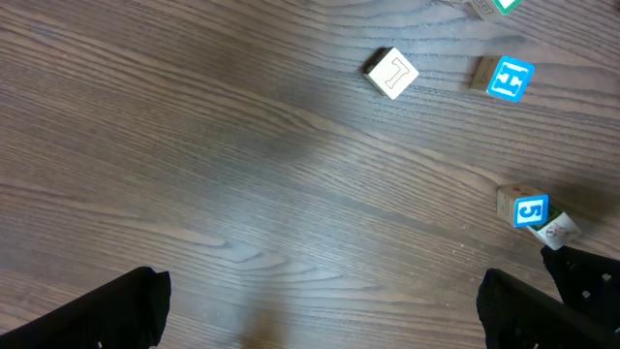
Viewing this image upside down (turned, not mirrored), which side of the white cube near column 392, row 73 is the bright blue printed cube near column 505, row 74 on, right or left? Left
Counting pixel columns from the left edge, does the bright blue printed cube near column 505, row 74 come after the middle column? Yes
